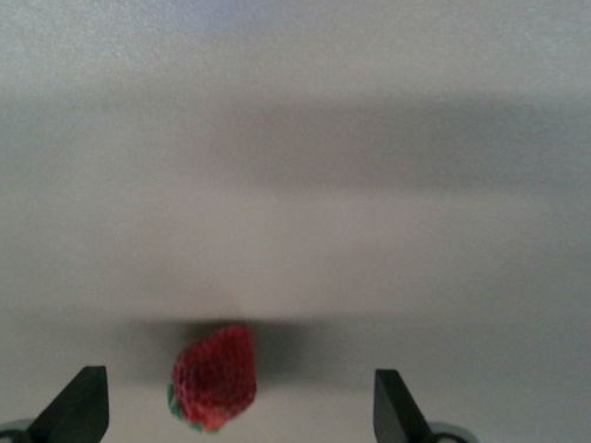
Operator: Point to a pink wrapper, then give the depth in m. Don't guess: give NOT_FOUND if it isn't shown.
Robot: NOT_FOUND
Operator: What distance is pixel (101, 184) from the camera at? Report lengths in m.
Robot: 0.157 m
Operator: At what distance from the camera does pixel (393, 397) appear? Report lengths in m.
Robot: 0.130 m
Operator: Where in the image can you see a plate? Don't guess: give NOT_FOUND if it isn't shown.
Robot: NOT_FOUND
